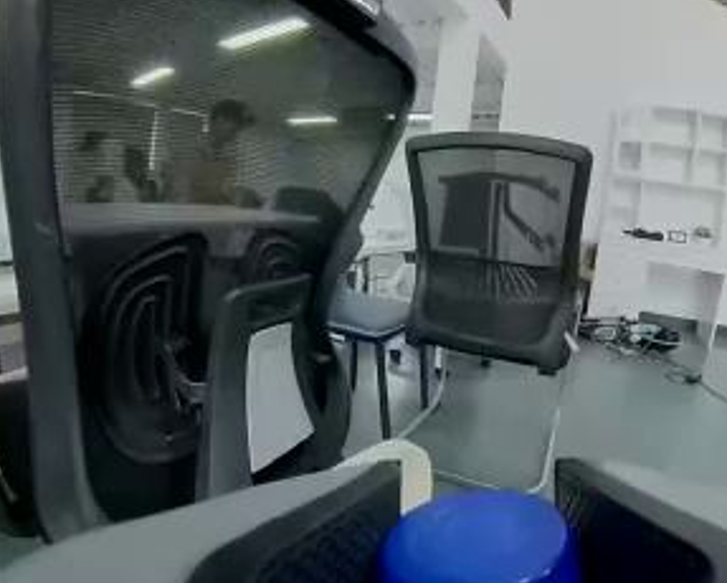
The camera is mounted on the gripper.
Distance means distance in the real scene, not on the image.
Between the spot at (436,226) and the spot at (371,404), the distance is 0.86 m.
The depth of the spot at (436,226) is 1.05 m.
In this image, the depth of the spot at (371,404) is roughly 1.58 m.
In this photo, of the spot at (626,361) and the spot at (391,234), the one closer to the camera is the spot at (626,361).
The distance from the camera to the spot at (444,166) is 0.93 m.
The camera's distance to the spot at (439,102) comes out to 2.79 m.
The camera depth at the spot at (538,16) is 2.94 m.
